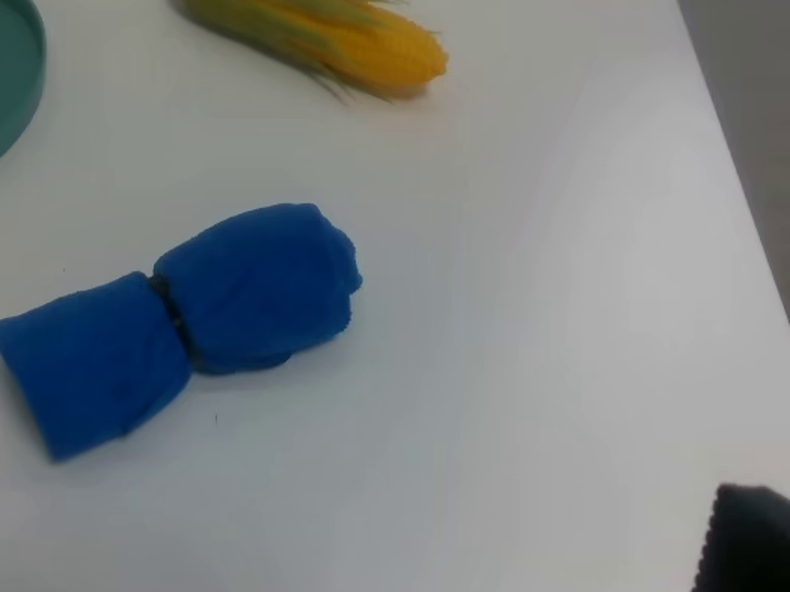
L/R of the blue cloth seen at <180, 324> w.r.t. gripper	left
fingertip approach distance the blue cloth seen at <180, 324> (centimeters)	26.3
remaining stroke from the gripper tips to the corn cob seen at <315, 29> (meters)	0.432
